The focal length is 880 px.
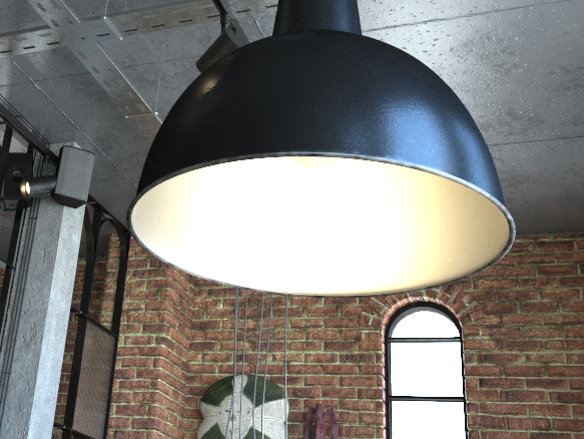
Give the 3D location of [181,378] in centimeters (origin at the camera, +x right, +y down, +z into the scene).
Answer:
(-63, 92, 515)

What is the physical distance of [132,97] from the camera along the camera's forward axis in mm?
3794

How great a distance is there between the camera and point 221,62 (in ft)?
3.96

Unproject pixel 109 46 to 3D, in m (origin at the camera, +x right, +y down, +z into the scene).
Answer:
(-0.72, -0.69, 3.42)

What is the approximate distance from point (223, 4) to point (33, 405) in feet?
6.32

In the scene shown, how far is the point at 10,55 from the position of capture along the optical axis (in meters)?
3.24

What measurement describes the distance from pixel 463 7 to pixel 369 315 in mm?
2288

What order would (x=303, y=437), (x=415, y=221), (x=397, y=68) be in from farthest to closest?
(x=303, y=437), (x=415, y=221), (x=397, y=68)

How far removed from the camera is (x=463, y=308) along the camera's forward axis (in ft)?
16.3

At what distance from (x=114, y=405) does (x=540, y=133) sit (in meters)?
2.60

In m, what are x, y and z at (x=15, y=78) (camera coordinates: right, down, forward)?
(-1.19, -0.60, 3.66)

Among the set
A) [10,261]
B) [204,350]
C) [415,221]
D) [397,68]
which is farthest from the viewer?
[204,350]

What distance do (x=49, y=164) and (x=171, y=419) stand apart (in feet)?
5.44

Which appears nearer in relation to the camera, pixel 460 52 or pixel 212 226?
pixel 212 226

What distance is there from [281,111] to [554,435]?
155 inches

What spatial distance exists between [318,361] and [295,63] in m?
4.05

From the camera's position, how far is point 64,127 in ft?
13.3

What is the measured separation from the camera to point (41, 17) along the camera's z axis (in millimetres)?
3009

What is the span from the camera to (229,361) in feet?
17.0

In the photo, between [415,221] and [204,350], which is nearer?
[415,221]

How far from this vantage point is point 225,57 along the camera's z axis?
4.00ft

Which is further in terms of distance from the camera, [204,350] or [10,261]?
[204,350]

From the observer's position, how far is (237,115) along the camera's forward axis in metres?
1.09
